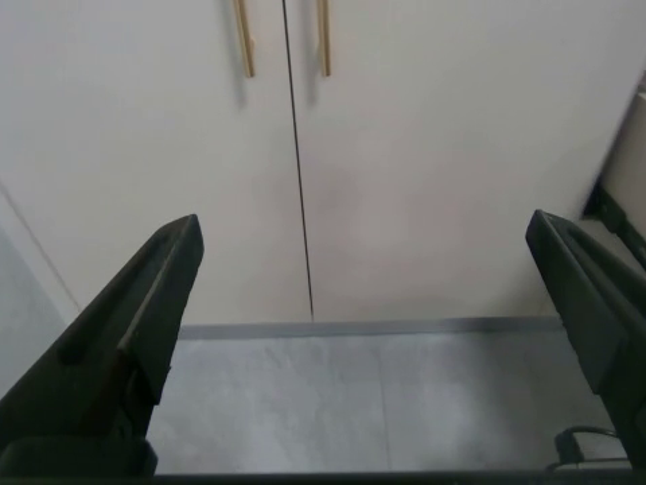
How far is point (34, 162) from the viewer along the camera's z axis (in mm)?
559

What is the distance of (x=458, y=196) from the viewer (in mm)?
618

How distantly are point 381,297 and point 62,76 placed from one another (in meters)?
0.563

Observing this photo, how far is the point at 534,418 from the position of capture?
774 millimetres

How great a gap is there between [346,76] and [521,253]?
0.414m

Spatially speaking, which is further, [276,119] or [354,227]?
[354,227]

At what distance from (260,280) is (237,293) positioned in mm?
51

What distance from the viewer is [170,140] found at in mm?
547

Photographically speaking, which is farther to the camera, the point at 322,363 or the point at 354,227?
the point at 322,363

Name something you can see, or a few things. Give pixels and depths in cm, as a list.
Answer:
- cabinet doors (296,148): 56.4 cm

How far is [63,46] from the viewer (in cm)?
46.7

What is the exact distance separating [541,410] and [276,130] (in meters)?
0.690

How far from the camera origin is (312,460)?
74.2 cm

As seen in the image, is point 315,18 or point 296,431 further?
point 296,431

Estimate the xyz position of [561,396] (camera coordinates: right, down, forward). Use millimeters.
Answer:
(454, 293, 799)

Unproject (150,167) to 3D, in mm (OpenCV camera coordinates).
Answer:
(-226, -97, 573)

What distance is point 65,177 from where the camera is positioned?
576 mm

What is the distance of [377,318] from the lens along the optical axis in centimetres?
81.8
